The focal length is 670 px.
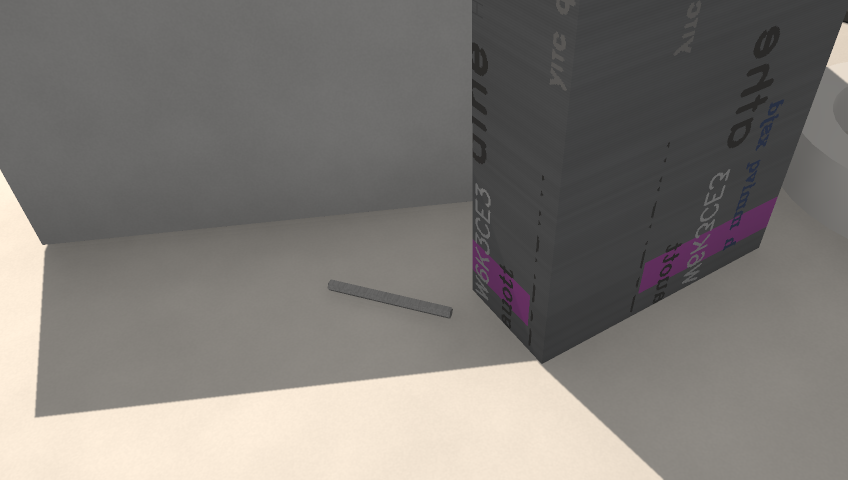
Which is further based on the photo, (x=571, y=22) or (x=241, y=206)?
(x=241, y=206)

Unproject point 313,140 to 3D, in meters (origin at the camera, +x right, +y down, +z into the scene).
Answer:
(-0.038, -0.034, 0.231)

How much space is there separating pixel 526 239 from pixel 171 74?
4.81 inches

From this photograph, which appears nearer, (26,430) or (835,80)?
(26,430)

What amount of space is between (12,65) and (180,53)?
0.164ft

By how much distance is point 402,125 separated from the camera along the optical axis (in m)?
0.231

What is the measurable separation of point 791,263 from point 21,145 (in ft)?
0.845

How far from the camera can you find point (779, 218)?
24.3 centimetres

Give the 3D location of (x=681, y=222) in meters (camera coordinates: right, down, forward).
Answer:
(0.074, -0.005, 0.193)

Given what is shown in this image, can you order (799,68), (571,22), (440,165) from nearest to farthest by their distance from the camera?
(571,22), (799,68), (440,165)

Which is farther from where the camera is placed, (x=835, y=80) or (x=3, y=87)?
(x=835, y=80)

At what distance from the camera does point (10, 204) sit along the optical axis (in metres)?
0.272

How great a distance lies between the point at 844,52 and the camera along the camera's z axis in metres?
0.335

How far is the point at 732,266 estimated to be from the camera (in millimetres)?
225

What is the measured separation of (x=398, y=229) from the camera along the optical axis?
0.814ft

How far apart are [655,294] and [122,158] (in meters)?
0.181

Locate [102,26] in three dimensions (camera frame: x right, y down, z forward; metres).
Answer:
(-0.095, -0.063, 0.199)

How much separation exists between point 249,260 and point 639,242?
0.133 m

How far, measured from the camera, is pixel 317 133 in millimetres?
230

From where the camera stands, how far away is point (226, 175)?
23.7 centimetres

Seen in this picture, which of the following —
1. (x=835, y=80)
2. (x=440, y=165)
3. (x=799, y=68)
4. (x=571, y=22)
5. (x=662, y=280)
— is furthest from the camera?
(x=835, y=80)

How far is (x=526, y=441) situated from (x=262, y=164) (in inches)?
5.06

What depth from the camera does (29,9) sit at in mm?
193
